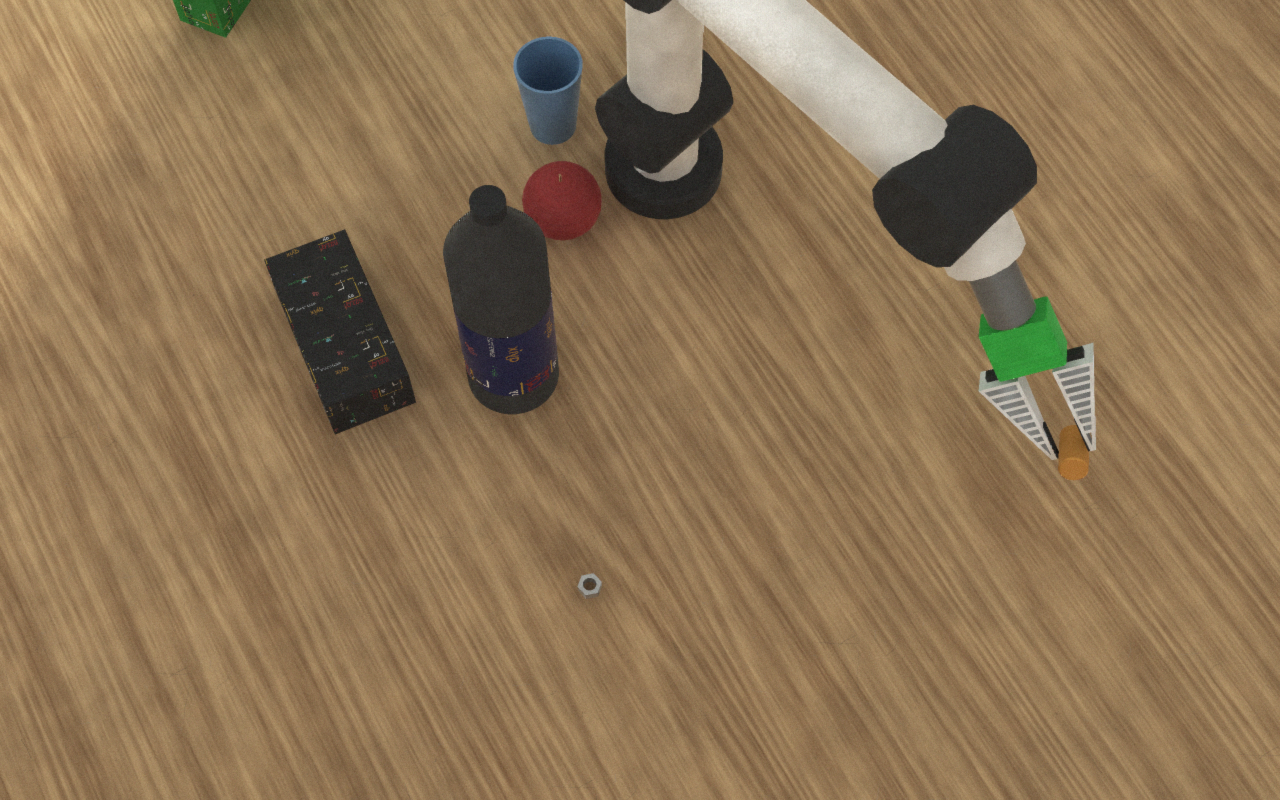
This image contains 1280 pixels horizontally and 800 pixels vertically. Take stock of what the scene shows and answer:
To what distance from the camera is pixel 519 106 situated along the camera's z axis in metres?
1.920

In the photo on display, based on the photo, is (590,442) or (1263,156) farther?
(1263,156)

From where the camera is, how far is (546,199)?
179.2 centimetres

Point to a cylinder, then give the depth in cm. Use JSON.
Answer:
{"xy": [1072, 454], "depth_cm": 161.9}

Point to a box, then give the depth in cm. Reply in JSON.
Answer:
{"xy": [340, 331], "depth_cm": 173.7}

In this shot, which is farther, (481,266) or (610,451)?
(610,451)

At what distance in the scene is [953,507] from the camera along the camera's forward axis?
5.646 ft

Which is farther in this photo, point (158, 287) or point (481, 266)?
point (158, 287)

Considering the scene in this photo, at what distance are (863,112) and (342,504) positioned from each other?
61.1 centimetres

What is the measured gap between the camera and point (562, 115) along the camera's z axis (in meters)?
1.847

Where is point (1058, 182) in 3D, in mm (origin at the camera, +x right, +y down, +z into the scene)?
(423, -220, 1875)

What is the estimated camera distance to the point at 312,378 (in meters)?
1.739

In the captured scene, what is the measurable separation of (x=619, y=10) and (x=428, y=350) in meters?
0.445

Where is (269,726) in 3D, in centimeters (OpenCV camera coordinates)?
(-32.6, 28.7, 163.4)

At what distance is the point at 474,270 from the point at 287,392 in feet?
1.057

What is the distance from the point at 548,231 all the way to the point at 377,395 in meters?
0.237

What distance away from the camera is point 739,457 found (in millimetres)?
1745

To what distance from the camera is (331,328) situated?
1.739 m

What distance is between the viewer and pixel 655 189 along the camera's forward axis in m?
1.833
